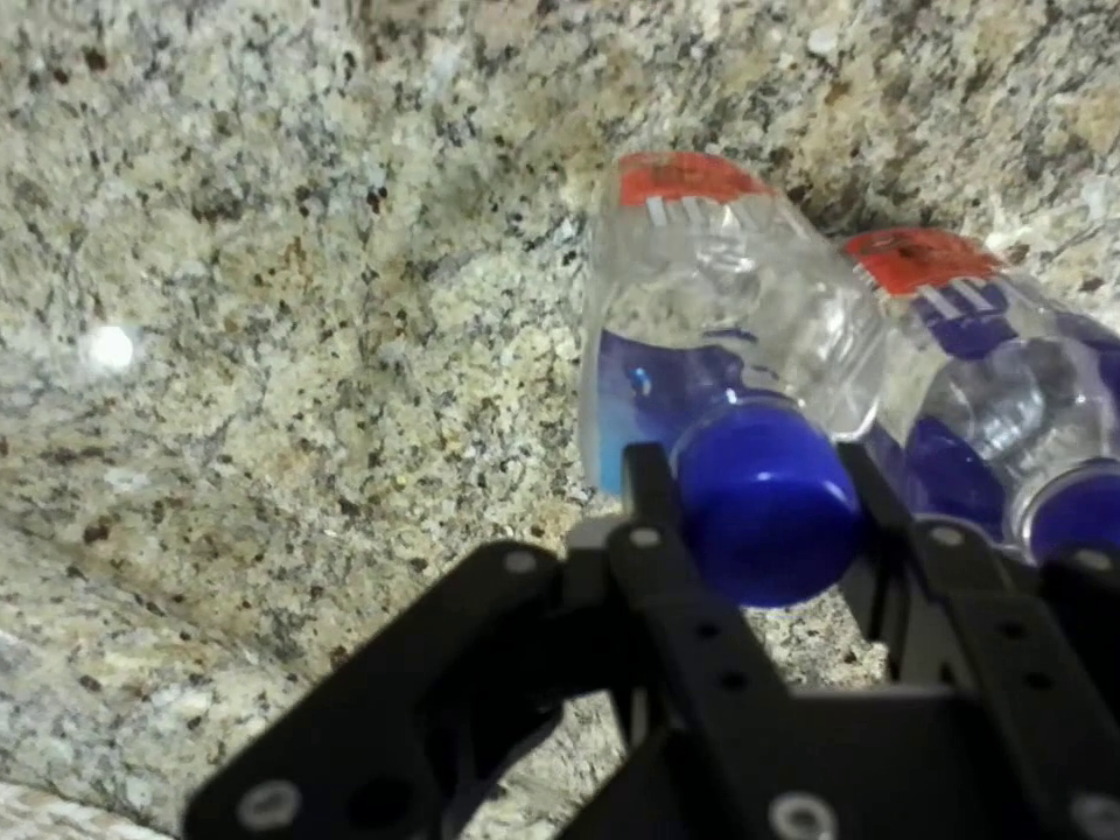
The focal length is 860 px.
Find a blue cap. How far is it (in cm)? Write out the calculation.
Pixel: (775, 517)
Endpoints: (721, 418), (810, 596)
Span in the image = √((810 - 721)² + (596 - 418)²) = 199 px
Actual span ≈ 3.5 cm
Depth = focal length × actual span / span in the image = 860 × 3.5 / 199 = 15.1 cm
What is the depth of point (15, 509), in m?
0.30
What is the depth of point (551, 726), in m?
0.12
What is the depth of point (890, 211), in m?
0.32
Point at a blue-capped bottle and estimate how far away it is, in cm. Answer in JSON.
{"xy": [708, 313], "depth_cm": 19.5}
